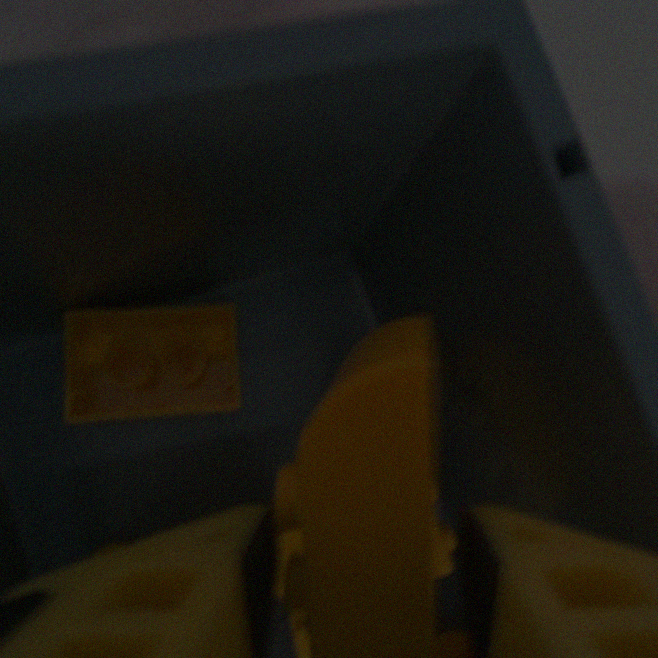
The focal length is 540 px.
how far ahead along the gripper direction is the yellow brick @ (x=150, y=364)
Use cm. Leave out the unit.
6.6
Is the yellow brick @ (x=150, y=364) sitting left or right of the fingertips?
left
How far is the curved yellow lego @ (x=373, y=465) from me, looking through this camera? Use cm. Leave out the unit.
7.8
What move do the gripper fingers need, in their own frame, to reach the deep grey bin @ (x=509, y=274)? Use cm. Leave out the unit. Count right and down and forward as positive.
[+3.0, -3.3, +4.1]
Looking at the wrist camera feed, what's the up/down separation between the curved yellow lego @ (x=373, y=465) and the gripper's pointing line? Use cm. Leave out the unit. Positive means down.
-2.1
